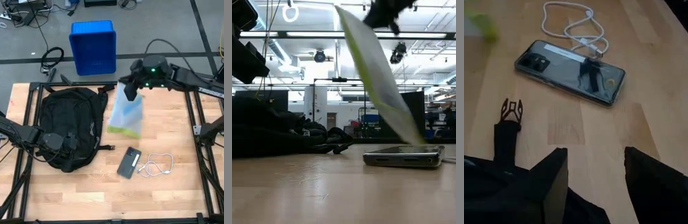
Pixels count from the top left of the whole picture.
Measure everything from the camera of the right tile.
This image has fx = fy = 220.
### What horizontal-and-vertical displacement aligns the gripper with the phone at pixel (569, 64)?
Left 0.018 meters / up 0.017 meters

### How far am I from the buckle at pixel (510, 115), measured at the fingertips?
0.183 meters

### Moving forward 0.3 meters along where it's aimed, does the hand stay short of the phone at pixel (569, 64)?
No

